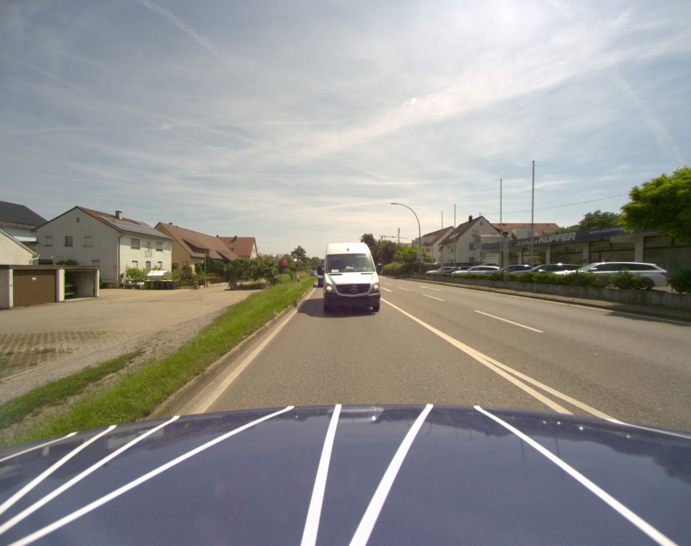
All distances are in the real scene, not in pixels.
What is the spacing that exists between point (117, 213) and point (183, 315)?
3247 centimetres

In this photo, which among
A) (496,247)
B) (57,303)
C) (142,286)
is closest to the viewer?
(57,303)

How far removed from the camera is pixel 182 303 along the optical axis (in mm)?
18114

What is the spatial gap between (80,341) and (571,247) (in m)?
32.8

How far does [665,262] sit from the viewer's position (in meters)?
19.4

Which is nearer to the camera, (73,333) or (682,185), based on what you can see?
(682,185)

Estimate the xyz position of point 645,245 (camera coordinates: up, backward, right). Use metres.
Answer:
(2.04, -20.43, 22.13)

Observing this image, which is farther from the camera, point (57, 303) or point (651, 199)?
point (57, 303)

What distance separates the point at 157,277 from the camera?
3140cm

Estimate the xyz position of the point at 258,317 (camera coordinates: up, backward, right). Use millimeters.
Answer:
(-1345, -8080, -2636)

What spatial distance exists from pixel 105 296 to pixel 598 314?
32863 millimetres

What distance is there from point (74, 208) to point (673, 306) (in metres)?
46.4

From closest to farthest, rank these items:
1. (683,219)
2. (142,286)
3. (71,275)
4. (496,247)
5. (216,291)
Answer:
(683,219) < (71,275) < (216,291) < (142,286) < (496,247)

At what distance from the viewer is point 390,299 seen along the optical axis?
540 inches

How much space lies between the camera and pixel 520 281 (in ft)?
50.4

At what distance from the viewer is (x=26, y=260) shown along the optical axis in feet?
68.7

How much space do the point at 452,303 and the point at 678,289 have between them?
21.1 ft

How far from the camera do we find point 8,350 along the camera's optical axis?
7.24 metres

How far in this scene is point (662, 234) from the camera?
27.2 feet

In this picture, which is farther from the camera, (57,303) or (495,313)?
(57,303)

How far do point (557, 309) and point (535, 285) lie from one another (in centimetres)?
525

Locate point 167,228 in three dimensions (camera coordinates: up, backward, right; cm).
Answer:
(785, -4642, -3112)

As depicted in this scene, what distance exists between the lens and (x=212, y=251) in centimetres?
5727
